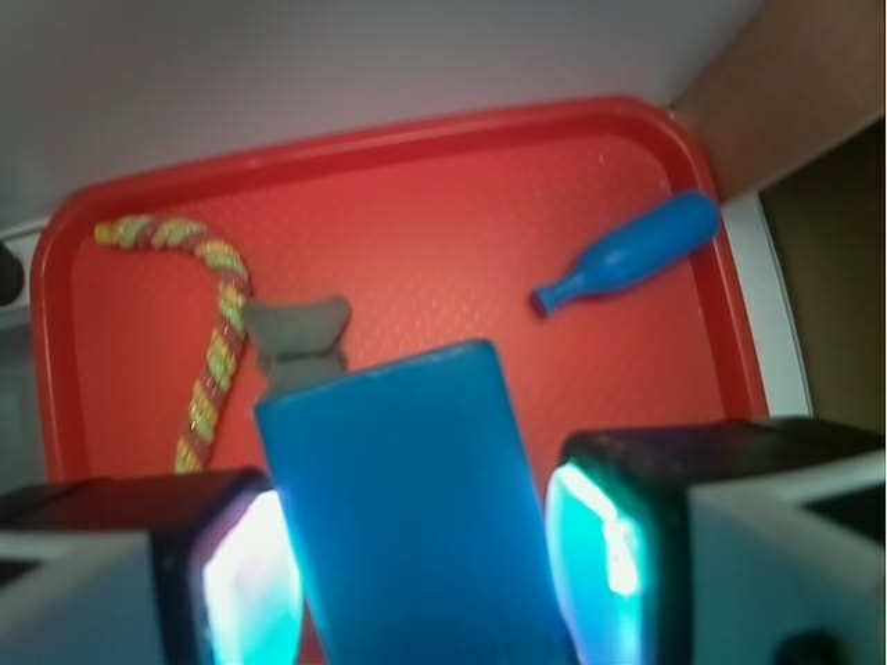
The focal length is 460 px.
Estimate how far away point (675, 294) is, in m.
0.271
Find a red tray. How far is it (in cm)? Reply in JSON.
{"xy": [416, 180], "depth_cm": 28.0}
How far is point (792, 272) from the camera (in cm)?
26.7
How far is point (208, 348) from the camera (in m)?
0.269
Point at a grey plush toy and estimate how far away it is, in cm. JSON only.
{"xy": [298, 333], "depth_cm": 24.3}
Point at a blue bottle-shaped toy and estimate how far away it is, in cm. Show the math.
Location: (632, 255)
Opposite edges: (613, 232), (641, 281)
Apparent size = sqrt((641 - 613)^2 + (281 - 232)^2) = 56 px
True size: about 3.3 cm
Depth = focal length * true size / apparent size = 460 * 3.3 / 56 = 27.1 cm
